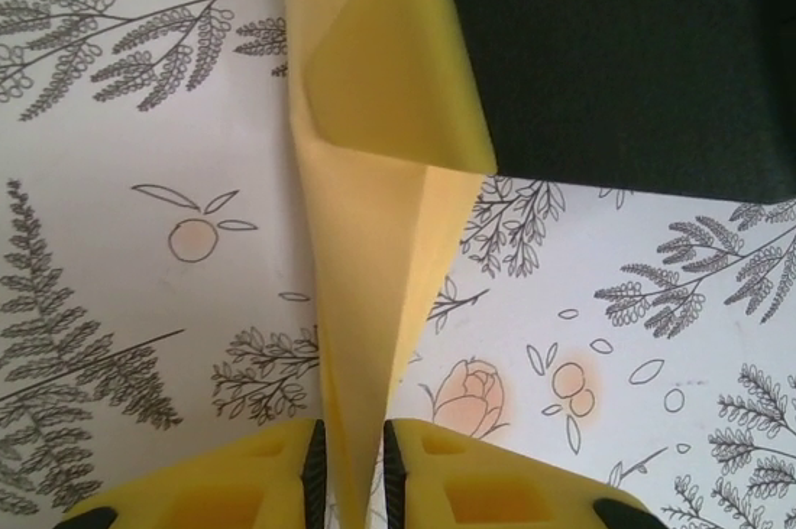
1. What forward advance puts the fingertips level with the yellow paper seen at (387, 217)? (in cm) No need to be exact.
The yellow paper seen at (387, 217) is 3 centimeters ahead.
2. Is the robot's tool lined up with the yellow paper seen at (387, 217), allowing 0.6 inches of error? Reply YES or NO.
NO
